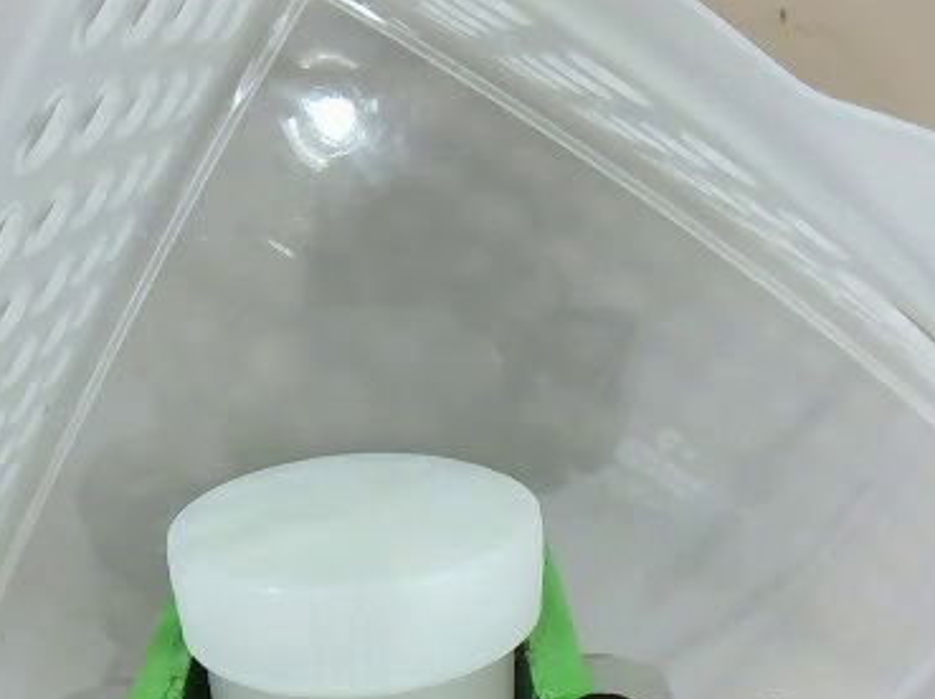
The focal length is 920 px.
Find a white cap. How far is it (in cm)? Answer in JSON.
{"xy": [353, 573], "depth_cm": 11.1}
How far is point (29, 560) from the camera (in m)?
0.169
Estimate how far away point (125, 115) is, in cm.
9.8
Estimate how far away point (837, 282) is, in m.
0.130
